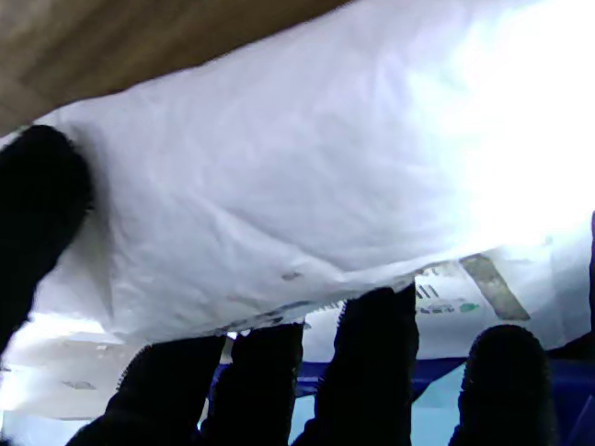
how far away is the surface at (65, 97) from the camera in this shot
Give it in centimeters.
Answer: approximately 9.7 cm
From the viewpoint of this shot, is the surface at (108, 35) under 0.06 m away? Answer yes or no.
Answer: no
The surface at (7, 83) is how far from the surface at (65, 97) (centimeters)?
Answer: approximately 1.1 cm
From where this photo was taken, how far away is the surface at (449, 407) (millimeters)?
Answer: approximately 217 mm
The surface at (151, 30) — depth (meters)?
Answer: approximately 0.082 m
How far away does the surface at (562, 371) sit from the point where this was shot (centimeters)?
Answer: approximately 20.5 cm
